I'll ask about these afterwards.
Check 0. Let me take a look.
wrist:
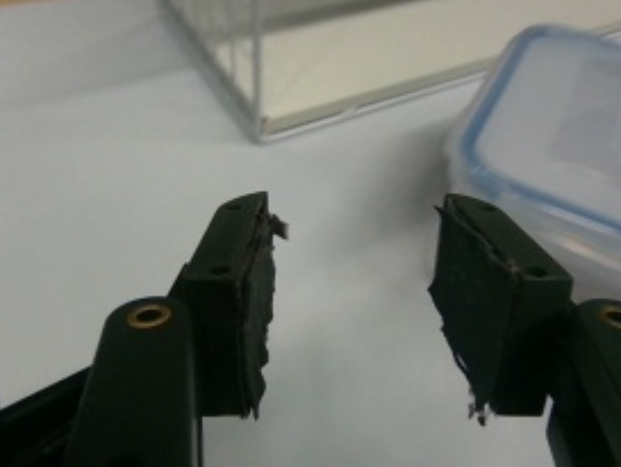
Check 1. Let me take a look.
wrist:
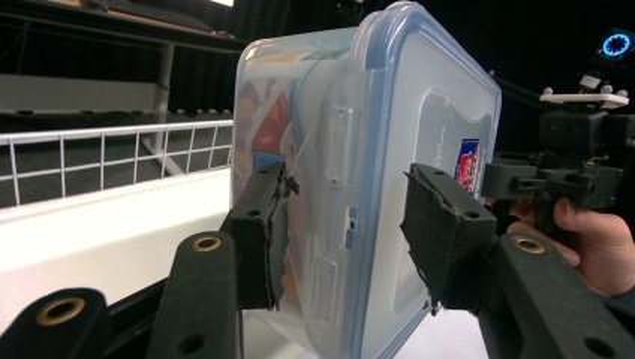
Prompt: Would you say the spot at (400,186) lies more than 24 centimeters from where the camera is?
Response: No

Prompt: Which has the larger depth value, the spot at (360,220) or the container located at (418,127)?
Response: container located at (418,127)

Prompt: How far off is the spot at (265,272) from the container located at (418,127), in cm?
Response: 8.8

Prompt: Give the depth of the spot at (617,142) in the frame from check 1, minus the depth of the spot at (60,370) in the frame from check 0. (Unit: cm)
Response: 7.6

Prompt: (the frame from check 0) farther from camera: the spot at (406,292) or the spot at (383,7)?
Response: spot at (383,7)

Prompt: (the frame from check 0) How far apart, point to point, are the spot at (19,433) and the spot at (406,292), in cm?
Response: 16.5

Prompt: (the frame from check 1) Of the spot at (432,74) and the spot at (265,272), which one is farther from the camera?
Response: spot at (432,74)

